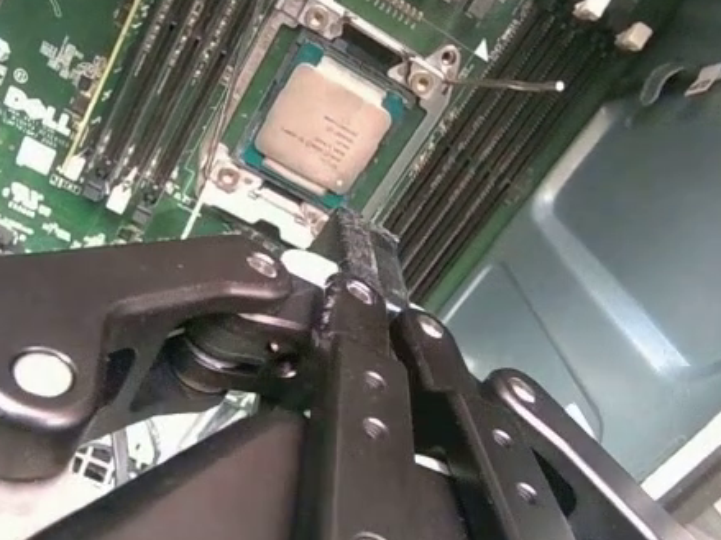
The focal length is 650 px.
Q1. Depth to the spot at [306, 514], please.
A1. The camera is 2.6 inches from the spot at [306, 514].

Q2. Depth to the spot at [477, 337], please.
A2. The camera is 10.9 inches from the spot at [477, 337].

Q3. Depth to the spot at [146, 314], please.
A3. The camera is 3.4 inches from the spot at [146, 314].

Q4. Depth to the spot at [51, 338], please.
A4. The camera is 2.8 inches from the spot at [51, 338].

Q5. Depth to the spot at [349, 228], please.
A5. The camera is 6.1 inches from the spot at [349, 228].

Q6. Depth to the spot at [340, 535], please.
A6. The camera is 2.4 inches from the spot at [340, 535].

